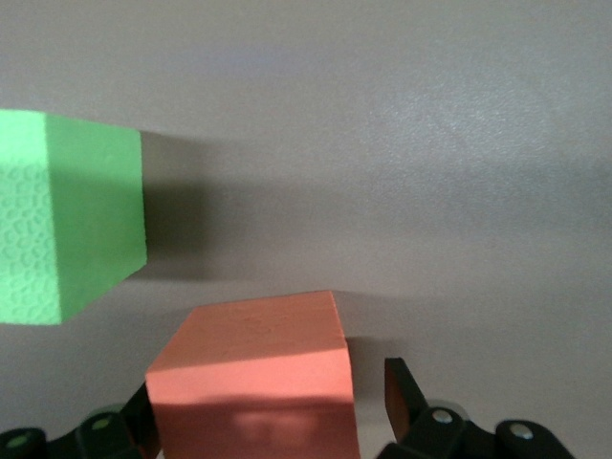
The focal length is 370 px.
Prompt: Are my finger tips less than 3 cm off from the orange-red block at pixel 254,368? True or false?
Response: false

